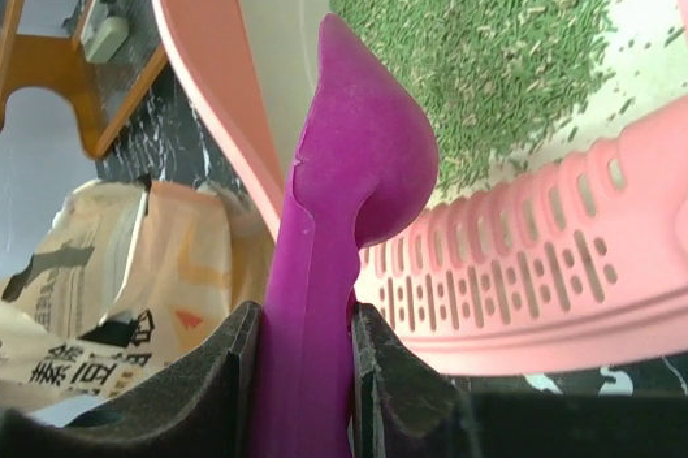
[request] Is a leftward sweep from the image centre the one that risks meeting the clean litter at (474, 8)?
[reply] no
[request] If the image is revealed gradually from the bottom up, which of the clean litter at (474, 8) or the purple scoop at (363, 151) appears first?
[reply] the purple scoop
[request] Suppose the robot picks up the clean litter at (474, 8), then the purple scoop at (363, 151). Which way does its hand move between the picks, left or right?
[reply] left
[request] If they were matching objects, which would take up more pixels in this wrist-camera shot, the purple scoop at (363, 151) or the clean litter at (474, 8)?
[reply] the purple scoop
